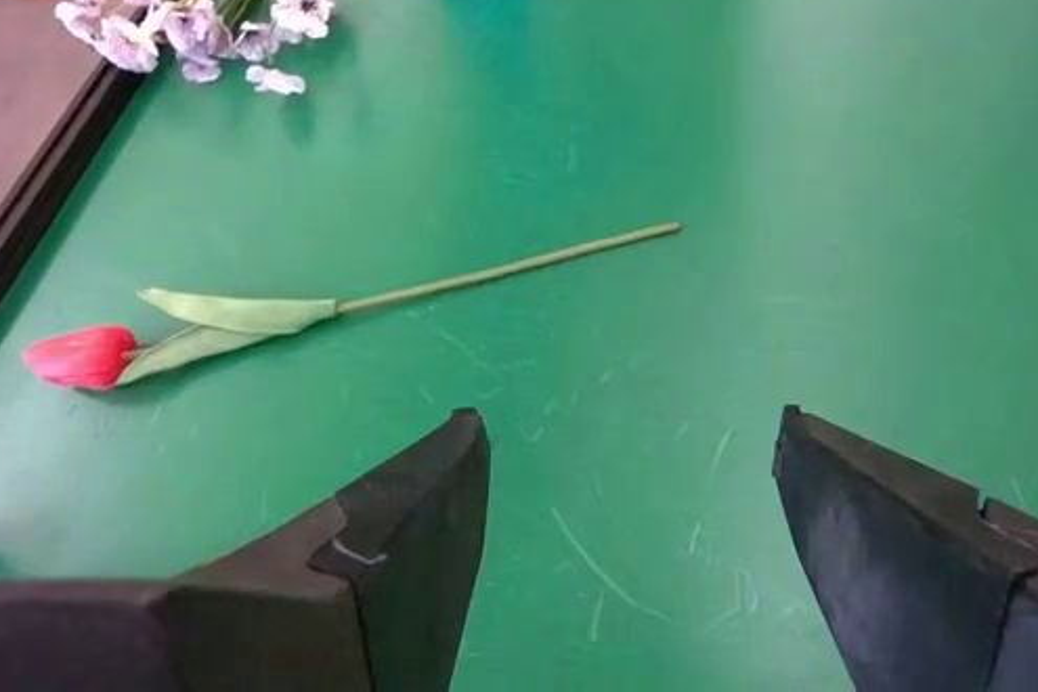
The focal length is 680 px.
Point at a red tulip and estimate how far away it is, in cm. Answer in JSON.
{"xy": [78, 359], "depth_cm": 32.9}
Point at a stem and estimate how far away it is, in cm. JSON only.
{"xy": [460, 282], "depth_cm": 35.2}
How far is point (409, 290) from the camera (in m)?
0.353
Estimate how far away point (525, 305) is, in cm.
34.4
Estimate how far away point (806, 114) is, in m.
0.377
